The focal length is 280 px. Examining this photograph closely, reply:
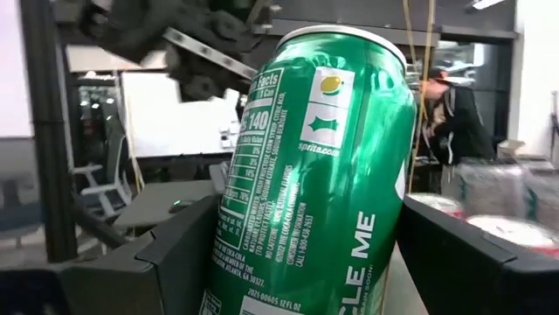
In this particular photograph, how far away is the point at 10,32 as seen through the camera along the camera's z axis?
100.22 inches

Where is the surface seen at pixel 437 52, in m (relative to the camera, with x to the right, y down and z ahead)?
(2.113, -1.440, 3.911)

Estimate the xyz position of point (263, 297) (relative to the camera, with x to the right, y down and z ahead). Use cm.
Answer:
(-0.6, 3.7, 7.3)

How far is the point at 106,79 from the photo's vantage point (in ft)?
10.269

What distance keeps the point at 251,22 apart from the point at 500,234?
0.263 metres

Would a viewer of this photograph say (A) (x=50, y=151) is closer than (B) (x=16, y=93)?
Yes

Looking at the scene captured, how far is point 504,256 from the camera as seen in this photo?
0.062m

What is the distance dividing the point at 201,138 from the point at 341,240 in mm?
3157

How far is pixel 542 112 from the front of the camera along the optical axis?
3.864 metres

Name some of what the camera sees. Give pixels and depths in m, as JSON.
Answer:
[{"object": "can", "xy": [316, 175], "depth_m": 0.077}]

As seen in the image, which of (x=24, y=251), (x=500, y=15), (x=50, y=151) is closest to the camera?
(x=50, y=151)

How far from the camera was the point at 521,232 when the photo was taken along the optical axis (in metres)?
0.210

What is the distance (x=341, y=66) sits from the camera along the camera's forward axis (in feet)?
0.271

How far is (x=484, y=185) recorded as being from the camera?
0.296 metres

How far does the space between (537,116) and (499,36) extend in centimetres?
124.0

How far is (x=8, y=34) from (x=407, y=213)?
3703 millimetres

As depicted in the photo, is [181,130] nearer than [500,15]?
Yes

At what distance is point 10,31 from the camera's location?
8.367 feet
